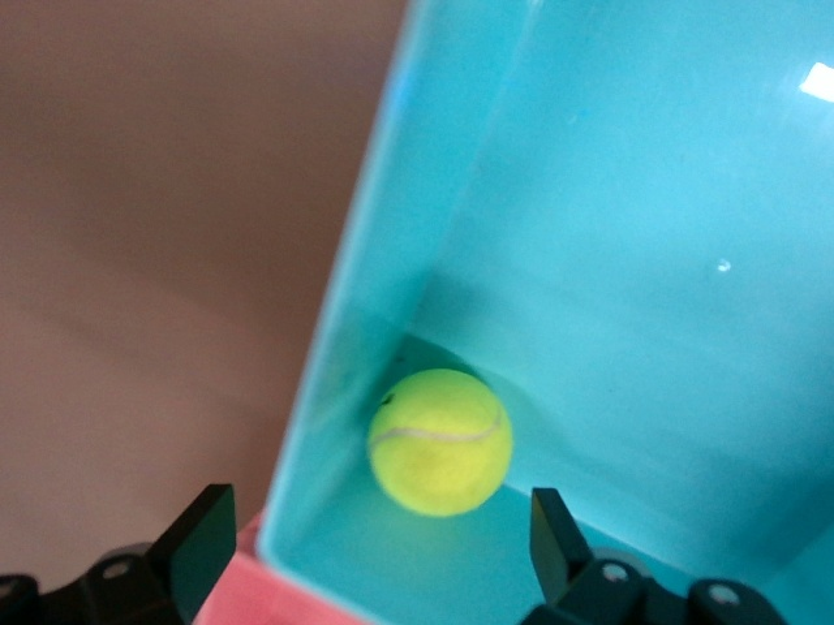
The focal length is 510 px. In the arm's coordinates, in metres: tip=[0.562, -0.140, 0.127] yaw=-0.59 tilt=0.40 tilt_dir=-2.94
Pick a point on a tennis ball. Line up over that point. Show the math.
Tennis ball: at (441, 430)
Spot straight below the gripper: (463, 339)
Error right in the picture ~ 0.000 m
Error up in the picture ~ -0.023 m
Picture right, in the arm's axes = (cos(yaw), sin(yaw)) = (cos(-0.59), sin(-0.59)) = (0.831, -0.556)
Picture up, in the arm's axes = (-sin(yaw), cos(yaw)) = (0.556, 0.831)
Move = error right * picture right + error up * picture up = 0.000 * (0.831, -0.556) + (-0.023) * (0.556, 0.831) = (-0.013, -0.019) m
New position = tip + move = (0.562, -0.140) + (-0.013, -0.019) = (0.549, -0.159) m
Distance to move = sqrt((-0.013)**2 + (-0.019)**2) = 0.023 m
Lined up to begin with (within 0.02 m)? 0.023 >= 0.02, so no
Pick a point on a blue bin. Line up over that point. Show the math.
Blue bin: at (592, 222)
Spot straight below the gripper: (463, 339)
Error right in the picture ~ 0.059 m
Error up in the picture ~ 0.067 m
Picture right, in the arm's axes = (cos(yaw), sin(yaw)) = (cos(-0.59), sin(-0.59)) = (0.831, -0.556)
Picture up, in the arm's axes = (-sin(yaw), cos(yaw)) = (0.556, 0.831)
Move = error right * picture right + error up * picture up = 0.059 * (0.831, -0.556) + 0.067 * (0.556, 0.831) = (0.086, 0.023) m
New position = tip + move = (0.562, -0.140) + (0.086, 0.023) = (0.648, -0.117) m
Distance to move = sqrt(0.086**2 + 0.023**2) = 0.089 m
Lined up to begin with (within 0.02 m)? 0.089 >= 0.02, so no
